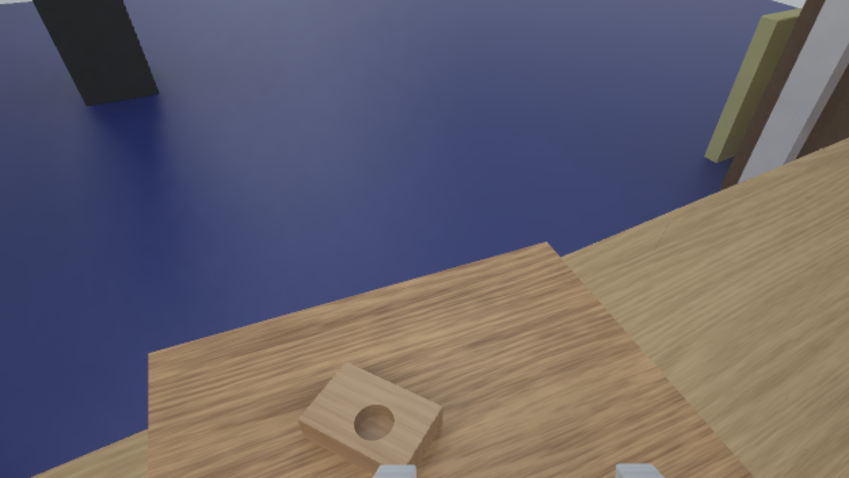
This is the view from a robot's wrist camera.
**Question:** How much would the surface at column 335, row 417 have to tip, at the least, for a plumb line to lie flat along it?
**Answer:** 90 degrees

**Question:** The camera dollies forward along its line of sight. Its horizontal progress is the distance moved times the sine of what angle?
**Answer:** 51 degrees

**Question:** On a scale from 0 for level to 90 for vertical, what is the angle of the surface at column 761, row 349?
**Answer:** 0 degrees

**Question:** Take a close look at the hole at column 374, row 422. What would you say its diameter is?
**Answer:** 0.03 m

